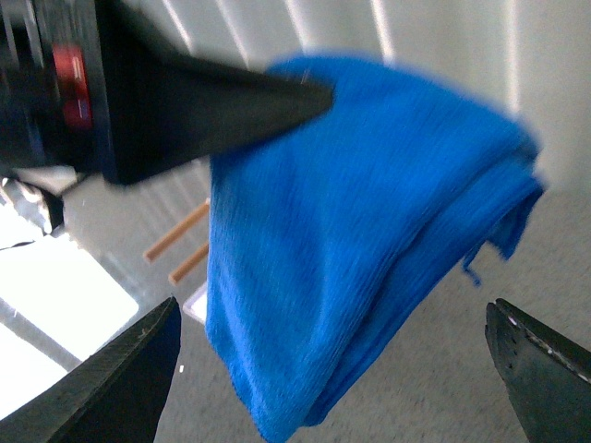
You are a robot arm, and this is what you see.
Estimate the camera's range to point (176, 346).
Somewhere near 0.098 m.
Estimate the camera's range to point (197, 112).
Somewhere near 0.130 m.
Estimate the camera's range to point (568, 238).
Somewhere near 0.422 m.
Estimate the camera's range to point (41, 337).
Somewhere near 0.688 m.
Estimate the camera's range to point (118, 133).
Somewhere near 0.123 m.
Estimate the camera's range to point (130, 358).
Somewhere near 0.074 m.
